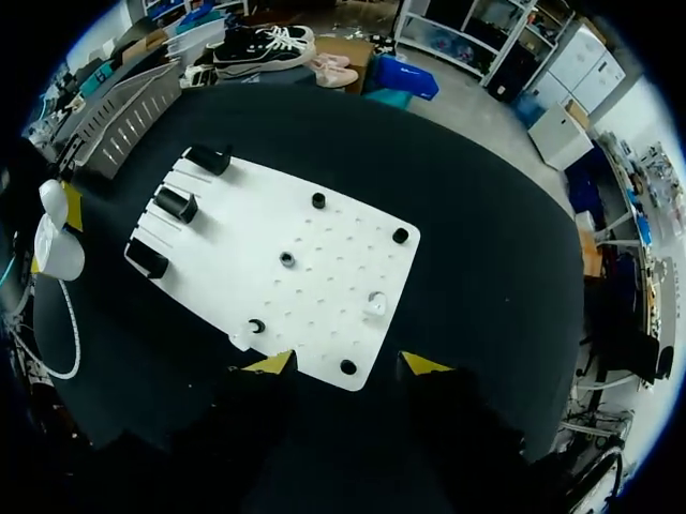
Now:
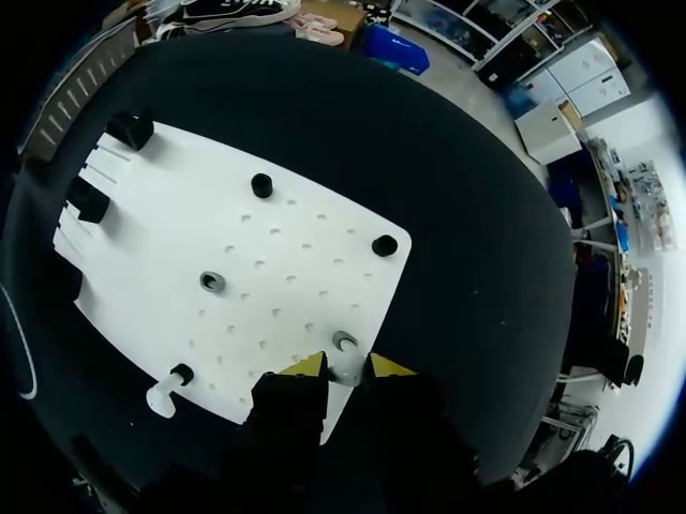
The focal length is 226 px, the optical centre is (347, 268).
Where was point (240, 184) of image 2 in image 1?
[303, 200]
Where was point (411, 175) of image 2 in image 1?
[418, 189]
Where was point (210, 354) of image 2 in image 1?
[281, 311]
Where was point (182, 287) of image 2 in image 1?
[259, 265]
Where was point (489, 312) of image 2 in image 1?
[491, 289]
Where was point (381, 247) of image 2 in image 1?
[398, 237]
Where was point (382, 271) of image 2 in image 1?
[400, 253]
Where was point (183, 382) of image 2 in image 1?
[257, 330]
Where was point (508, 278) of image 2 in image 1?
[507, 264]
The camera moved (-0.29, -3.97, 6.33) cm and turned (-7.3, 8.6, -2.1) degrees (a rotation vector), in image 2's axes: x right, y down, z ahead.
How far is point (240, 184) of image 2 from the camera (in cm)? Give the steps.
Match in image 1: (303, 200)
Lens distortion: too large to triangulate
Depth ≈ 11.9 cm
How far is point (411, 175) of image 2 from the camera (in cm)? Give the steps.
Match in image 1: (418, 189)
Lens distortion: too large to triangulate
Depth ≈ 16.1 cm
